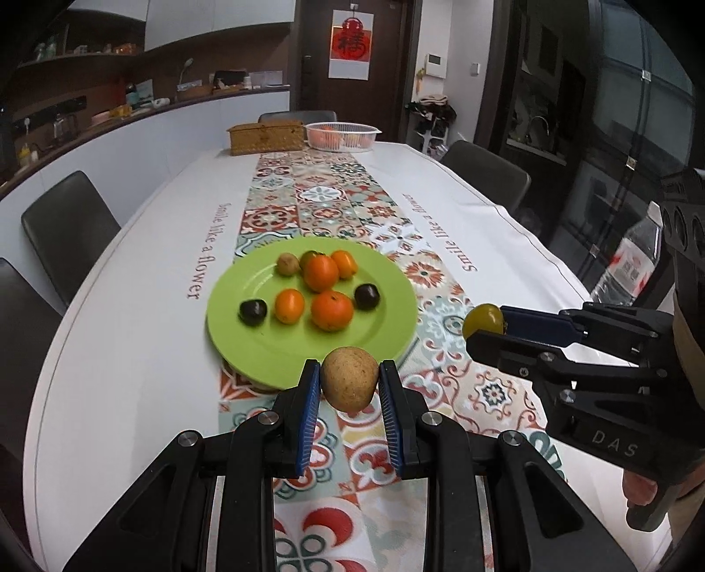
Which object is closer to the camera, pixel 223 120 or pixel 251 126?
pixel 251 126

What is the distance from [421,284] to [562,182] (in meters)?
2.724

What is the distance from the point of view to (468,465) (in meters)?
0.058

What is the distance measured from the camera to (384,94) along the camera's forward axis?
181.8 centimetres

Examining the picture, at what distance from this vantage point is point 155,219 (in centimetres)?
43.4

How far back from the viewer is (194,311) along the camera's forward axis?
0.901ft

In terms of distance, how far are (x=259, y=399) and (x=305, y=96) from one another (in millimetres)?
2301

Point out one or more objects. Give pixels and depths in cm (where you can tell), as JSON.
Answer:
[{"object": "green plate", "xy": [253, 348], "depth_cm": 23.3}, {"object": "woven box", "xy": [266, 136], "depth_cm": 75.0}, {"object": "brown fruit", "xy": [350, 378], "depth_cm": 10.7}, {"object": "worktop", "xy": [131, 308], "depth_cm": 26.7}, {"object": "clear water bottle", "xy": [630, 263]}, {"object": "white plastic basket", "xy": [344, 129]}]

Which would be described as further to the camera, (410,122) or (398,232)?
(410,122)

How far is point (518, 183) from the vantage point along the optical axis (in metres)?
0.541

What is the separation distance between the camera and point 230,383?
0.218m

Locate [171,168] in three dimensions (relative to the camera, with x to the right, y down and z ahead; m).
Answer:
(-1.245, -0.917, 1.435)

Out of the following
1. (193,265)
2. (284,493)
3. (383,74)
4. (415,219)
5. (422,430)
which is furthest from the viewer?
(383,74)

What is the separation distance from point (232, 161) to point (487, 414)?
883mm

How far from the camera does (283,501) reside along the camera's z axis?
0.151 meters

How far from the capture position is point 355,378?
0.107 metres

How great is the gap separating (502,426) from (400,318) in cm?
14.8

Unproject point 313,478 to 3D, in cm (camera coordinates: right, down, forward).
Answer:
(-2.6, 13.2, 16.7)
